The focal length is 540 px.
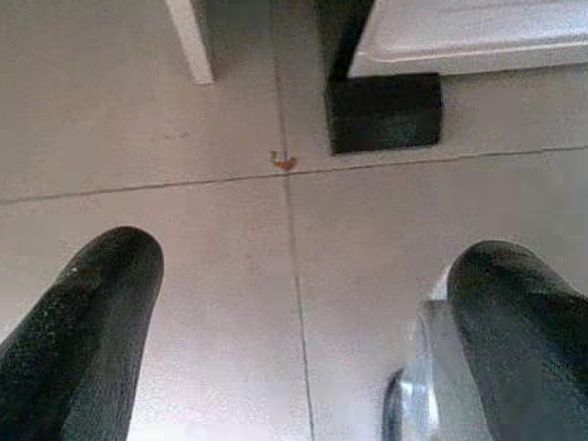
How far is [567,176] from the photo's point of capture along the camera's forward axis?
0.58 meters

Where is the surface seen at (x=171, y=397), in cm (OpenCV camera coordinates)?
(-11.9, 17.1, 50.8)

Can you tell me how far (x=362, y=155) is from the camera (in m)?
0.56

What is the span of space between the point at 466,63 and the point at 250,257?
0.29 meters

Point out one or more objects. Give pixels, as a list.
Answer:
- pale tiled floor (46, 91)

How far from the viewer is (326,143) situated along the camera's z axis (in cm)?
55.3

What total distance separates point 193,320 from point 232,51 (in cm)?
27.6

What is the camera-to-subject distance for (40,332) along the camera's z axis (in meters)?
0.06

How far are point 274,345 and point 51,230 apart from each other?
246 millimetres

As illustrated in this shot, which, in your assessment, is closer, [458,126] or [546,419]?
[546,419]

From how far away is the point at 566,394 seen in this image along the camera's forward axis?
2.54 inches

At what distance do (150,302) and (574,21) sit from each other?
547 millimetres

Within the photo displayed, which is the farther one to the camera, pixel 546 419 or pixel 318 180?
pixel 318 180

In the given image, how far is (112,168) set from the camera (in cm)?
52.6

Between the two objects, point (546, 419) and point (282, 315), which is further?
point (282, 315)

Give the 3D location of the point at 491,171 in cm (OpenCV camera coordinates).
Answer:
(20.5, -5.1, 56.5)

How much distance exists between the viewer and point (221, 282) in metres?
0.53

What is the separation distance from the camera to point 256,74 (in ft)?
1.81
